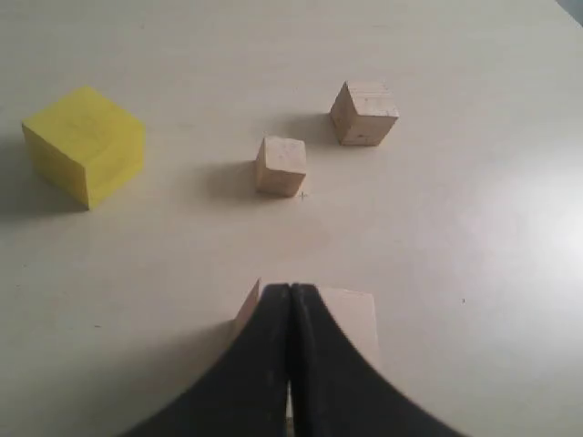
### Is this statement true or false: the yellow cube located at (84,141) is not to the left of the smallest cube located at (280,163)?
False

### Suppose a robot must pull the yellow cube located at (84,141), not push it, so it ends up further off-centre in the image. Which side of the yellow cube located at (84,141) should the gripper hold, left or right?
Left

